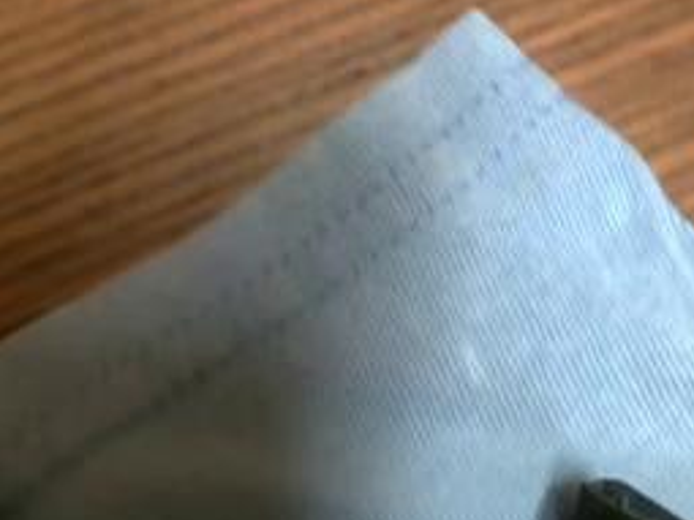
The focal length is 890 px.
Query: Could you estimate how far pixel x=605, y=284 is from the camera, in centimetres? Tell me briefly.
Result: Looks like 10.8 cm.
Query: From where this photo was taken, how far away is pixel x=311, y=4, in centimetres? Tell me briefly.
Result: Maybe 10.9 cm.
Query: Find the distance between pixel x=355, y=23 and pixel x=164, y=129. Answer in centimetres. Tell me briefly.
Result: Close to 2.7 cm.
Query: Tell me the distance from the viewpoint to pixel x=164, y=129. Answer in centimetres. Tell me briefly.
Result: Maybe 10.6 cm.
